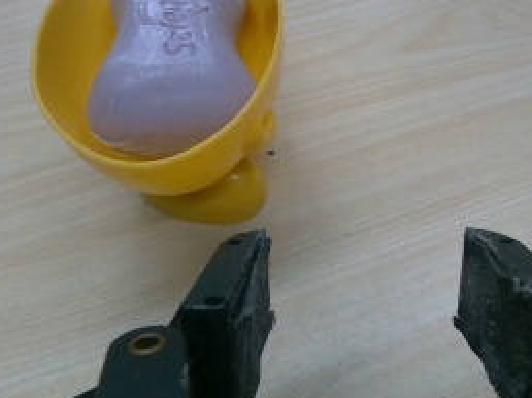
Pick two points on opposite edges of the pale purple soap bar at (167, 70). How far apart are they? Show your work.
Physical size ≈ 4.1 cm
Opposite edges: (100, 70), (246, 70)
Size in pixels = 246 - 100 = 146 px
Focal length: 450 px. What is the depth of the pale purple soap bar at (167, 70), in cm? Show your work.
Depth = focal length * physical size / size in pixels = 450 * 4.1 / 146 = 12.6 cm
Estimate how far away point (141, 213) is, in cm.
17.1
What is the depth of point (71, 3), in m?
0.153
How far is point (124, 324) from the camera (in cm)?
14.5
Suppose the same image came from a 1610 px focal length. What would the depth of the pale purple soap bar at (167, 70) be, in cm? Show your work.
Depth = focal length * physical size / size in pixels = 1610 * 4.1 / 146 = 45.2 cm
